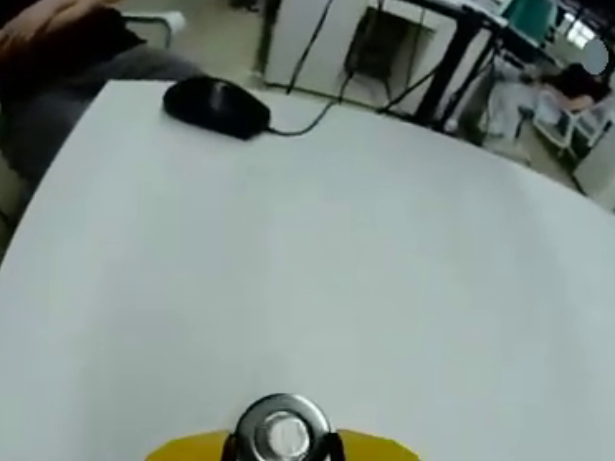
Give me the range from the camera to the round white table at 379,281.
I'd say 0.263 m.
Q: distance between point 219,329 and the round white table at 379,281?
0.126 m
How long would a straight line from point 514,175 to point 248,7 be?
The distance is about 3.247 m.
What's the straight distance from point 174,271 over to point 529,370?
I get 0.308 m.
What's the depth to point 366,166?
Around 0.350 m.
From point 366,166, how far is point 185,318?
Somewhere around 0.232 m.
